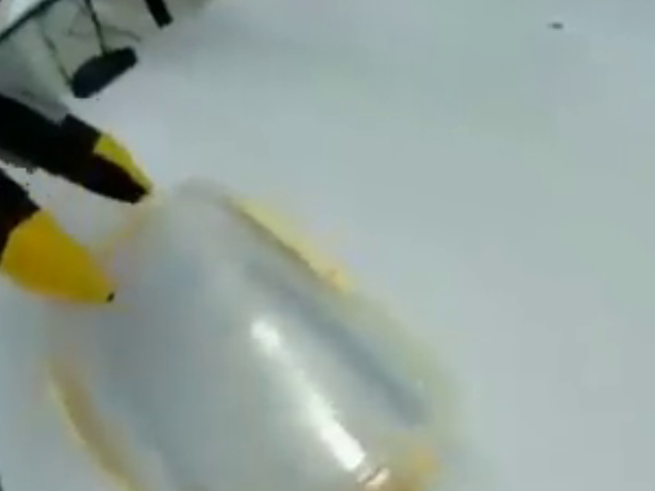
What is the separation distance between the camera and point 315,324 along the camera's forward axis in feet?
0.78

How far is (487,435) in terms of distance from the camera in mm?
182

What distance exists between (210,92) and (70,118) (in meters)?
0.23

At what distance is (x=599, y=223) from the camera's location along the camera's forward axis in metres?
0.23

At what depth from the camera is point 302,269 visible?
0.862 feet

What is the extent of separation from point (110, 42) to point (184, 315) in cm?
95.9

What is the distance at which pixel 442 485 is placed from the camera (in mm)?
174

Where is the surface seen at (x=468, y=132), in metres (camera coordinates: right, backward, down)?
(0.097, -0.304, -0.080)

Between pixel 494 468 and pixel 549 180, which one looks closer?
pixel 494 468

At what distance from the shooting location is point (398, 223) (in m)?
0.27

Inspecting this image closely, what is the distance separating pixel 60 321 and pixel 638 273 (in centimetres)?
37.0

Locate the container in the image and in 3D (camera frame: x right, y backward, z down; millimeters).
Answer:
[241, 382], at (-44, -226, 70)

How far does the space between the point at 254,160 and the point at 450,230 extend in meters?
0.16

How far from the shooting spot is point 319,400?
21.0 centimetres

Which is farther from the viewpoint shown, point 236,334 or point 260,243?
point 260,243

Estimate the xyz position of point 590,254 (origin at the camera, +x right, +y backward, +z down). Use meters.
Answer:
(0.144, -0.224, 0.002)

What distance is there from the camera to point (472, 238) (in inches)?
9.80

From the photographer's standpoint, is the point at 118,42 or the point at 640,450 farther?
the point at 118,42
